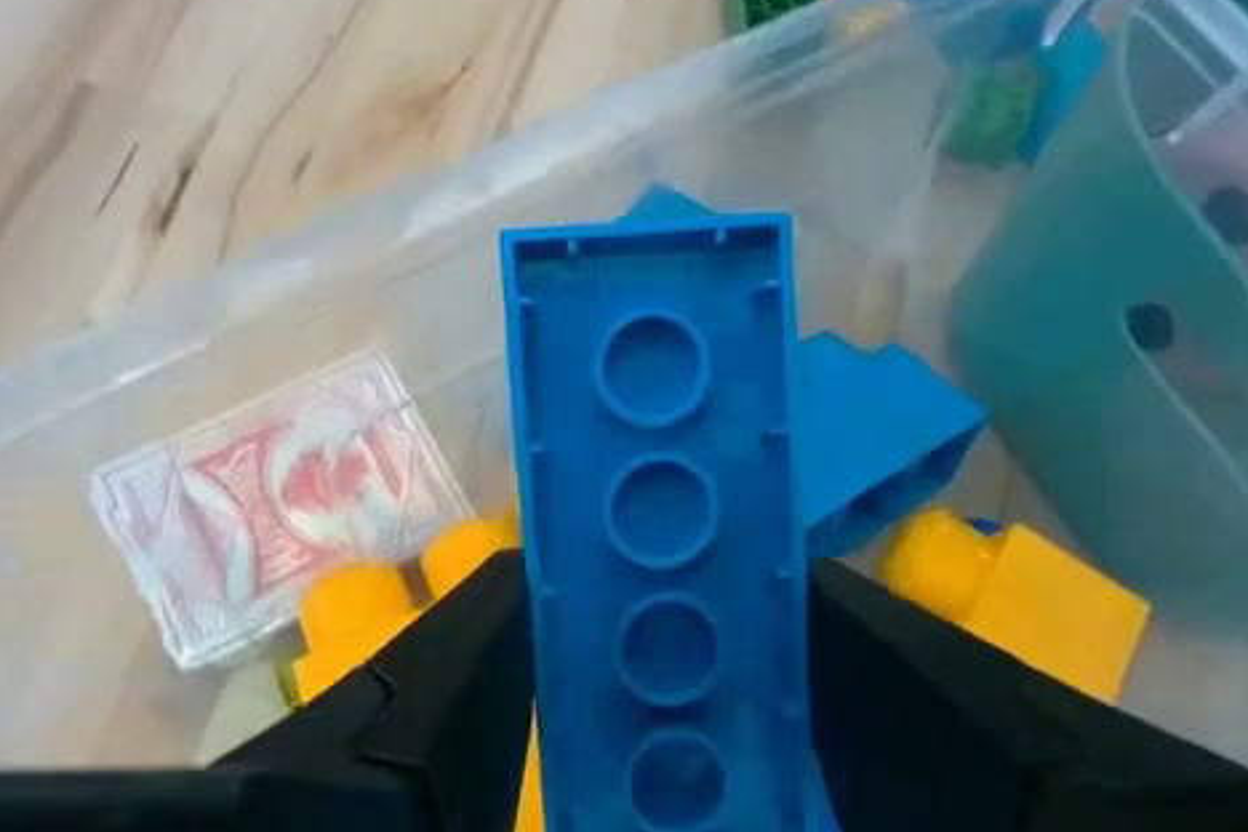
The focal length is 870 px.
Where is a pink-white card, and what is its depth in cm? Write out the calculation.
Position in the image: (270, 494)
Edges: (134, 578), (425, 426)
Span in the image = √((425 - 134)² + (578 - 426)²) = 328 px
True span ≈ 8.9 cm
Depth = focal length × true span / span in the image = 870 × 8.9 / 328 = 23.6 cm
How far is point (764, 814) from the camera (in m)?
0.101
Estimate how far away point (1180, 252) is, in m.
0.194
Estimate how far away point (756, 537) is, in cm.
9.9
